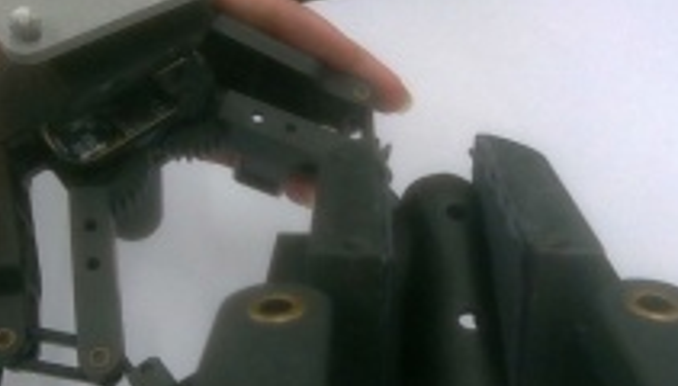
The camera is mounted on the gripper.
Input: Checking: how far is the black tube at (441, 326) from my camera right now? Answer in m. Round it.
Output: I'd say 0.09 m.
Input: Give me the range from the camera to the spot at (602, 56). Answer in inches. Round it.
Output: I'd say 16 in.
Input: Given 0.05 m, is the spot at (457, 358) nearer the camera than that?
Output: no
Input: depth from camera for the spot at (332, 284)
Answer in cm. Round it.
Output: Roughly 8 cm.
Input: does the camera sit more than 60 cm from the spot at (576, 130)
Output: no
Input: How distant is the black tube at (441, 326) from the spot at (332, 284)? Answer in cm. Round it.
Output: It's about 2 cm.
